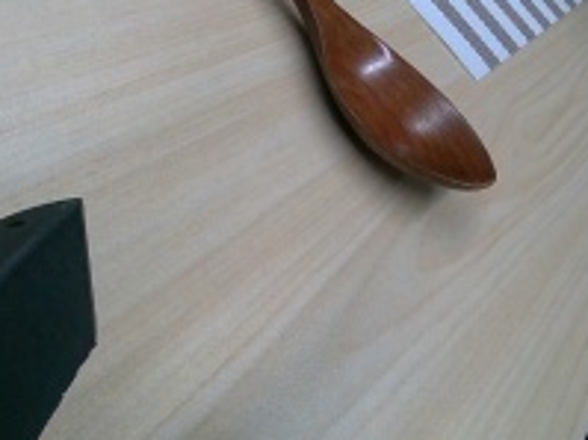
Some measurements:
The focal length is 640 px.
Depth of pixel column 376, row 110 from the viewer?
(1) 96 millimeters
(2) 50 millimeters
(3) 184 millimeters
3

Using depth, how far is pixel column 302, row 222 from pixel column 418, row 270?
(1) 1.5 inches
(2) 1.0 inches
1

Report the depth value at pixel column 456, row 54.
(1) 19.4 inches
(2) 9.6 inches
2

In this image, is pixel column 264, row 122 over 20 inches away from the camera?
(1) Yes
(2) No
2

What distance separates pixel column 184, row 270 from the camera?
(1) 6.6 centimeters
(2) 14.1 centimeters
2

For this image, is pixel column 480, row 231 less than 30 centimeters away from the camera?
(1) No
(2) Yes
2

